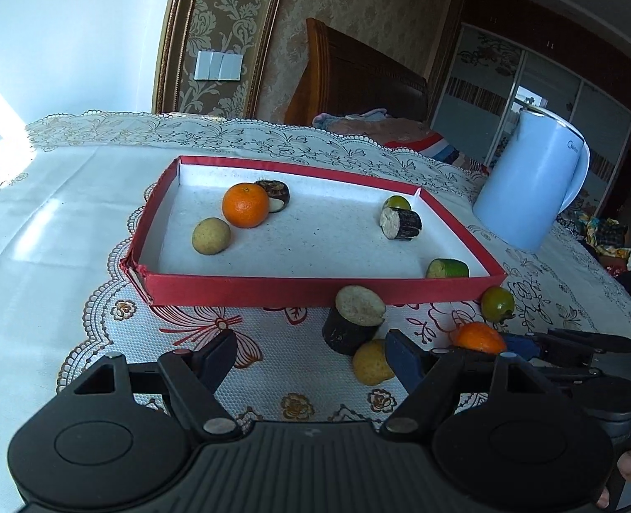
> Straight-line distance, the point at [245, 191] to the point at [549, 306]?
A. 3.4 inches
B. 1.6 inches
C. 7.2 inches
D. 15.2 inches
D.
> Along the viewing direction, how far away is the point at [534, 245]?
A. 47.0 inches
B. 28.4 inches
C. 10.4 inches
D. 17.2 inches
D.
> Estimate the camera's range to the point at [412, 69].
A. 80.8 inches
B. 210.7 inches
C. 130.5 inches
A.
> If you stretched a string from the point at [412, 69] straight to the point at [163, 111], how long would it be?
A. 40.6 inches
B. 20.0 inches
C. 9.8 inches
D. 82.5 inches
D.
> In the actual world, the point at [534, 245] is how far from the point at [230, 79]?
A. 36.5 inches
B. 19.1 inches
A.
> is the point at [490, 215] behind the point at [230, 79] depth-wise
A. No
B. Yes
A.
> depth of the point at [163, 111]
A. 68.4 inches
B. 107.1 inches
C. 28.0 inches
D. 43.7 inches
C.
